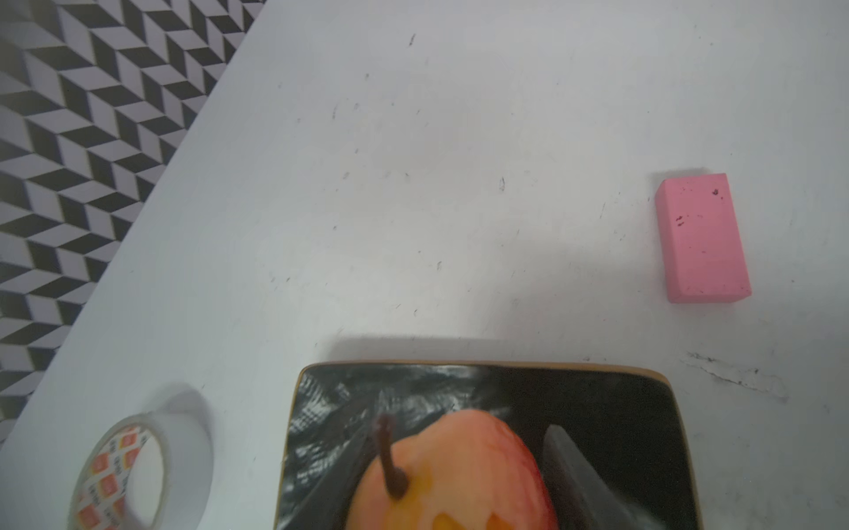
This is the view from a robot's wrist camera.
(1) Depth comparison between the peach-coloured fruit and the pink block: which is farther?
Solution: The farther one is the pink block.
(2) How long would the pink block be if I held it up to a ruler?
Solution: Around 0.059 m long.
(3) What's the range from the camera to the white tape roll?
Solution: Roughly 0.187 m from the viewpoint.
